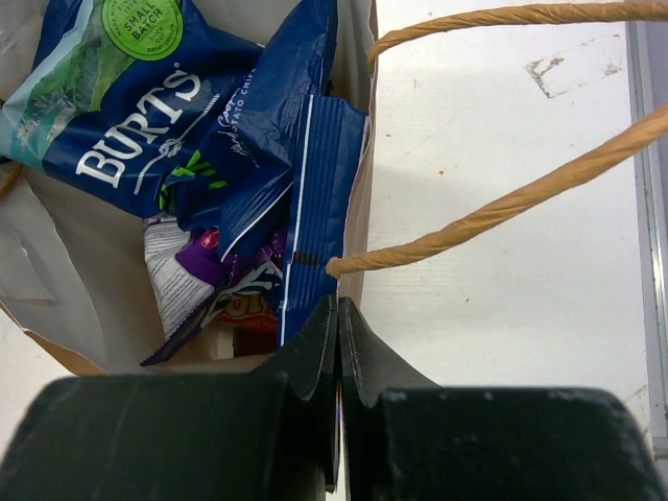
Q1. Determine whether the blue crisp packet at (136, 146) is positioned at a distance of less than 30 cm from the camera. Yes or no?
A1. Yes.

